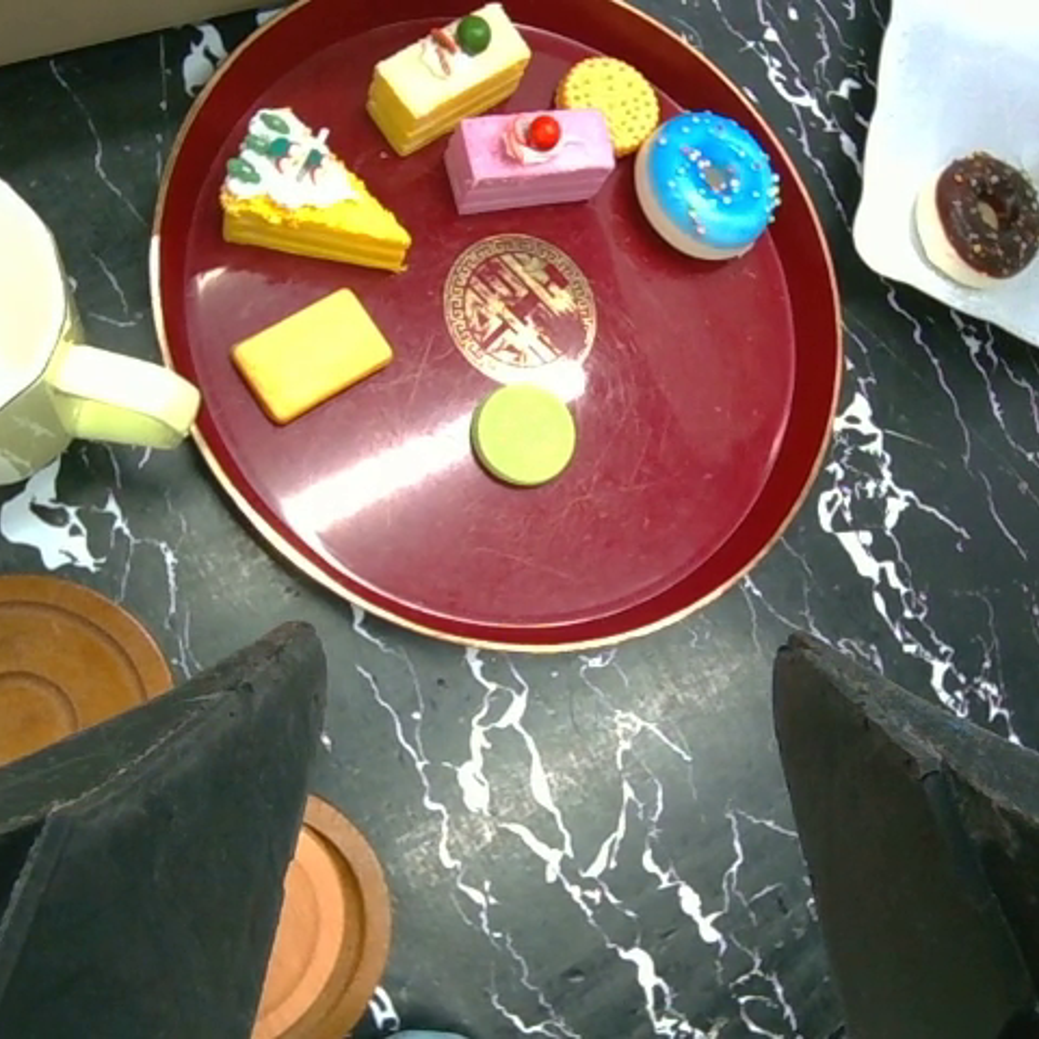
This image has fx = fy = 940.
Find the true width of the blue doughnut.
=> 2.6 in
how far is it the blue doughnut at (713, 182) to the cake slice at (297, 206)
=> 7.3 in
